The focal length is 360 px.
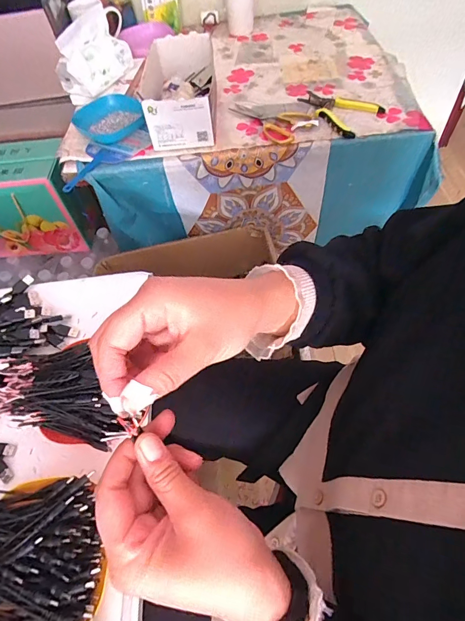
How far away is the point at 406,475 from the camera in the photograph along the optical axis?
24.3 centimetres

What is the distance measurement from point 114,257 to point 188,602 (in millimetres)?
798

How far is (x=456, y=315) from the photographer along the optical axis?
273mm

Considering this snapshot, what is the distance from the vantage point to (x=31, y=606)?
32.3 centimetres

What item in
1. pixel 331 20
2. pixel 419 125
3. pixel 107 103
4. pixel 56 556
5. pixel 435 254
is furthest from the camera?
pixel 331 20

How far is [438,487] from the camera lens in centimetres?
22.2

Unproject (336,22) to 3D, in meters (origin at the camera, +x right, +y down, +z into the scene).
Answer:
(0.263, -0.728, 0.921)

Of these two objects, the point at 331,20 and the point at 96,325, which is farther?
the point at 331,20

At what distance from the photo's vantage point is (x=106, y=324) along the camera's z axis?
0.222 meters

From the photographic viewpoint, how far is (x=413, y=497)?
232mm

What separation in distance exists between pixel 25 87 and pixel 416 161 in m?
0.878

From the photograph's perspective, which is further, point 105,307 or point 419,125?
point 419,125

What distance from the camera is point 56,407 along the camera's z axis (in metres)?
0.415

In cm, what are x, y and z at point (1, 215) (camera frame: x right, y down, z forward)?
(-56.2, -23.0, 88.3)

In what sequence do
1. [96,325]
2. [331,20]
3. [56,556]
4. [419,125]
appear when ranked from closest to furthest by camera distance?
[56,556], [96,325], [419,125], [331,20]

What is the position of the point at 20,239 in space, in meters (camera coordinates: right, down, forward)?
(-0.556, -0.186, 0.952)

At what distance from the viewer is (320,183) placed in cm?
76.3

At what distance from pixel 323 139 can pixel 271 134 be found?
99 mm

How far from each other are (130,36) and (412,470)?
111.7 cm

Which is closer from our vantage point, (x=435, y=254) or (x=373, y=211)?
(x=435, y=254)

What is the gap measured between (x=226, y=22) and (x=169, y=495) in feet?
3.728

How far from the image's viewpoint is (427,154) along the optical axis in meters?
0.702

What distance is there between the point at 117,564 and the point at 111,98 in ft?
2.732
